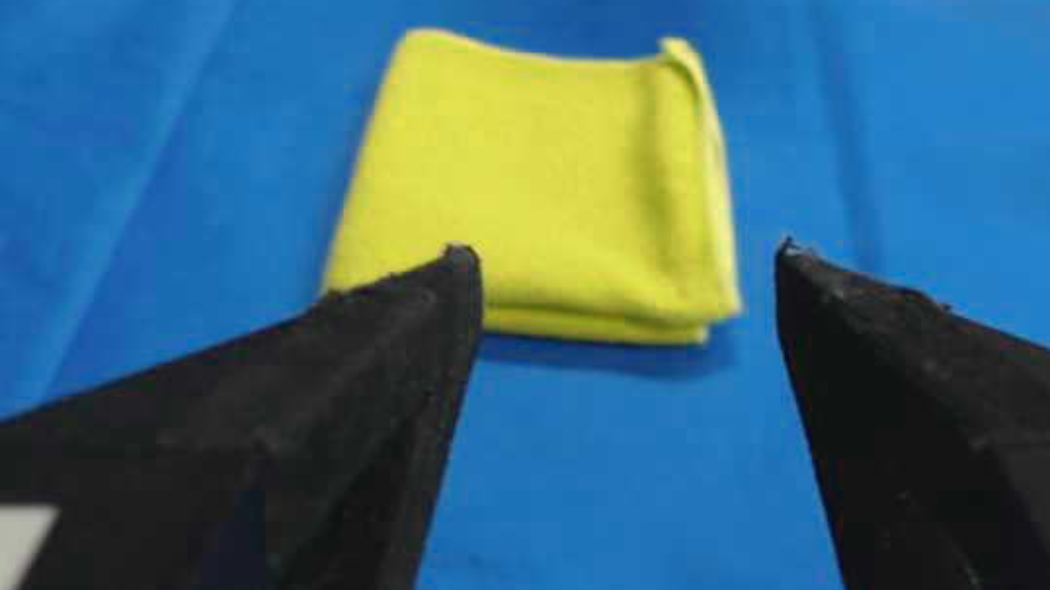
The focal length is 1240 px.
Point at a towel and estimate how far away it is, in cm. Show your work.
Location: (537, 190)
Endpoints: (349, 181), (731, 194)
Span in pixels = sqrt((731 - 349)**2 + (194 - 181)**2) = 382 px
Real span ~ 14.6 cm
Depth = focal length * real span / span in pixels = 1240 * 14.6 / 382 = 47.4 cm
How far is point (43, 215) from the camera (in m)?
0.48
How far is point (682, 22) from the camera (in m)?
0.60
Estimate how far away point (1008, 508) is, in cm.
8.9
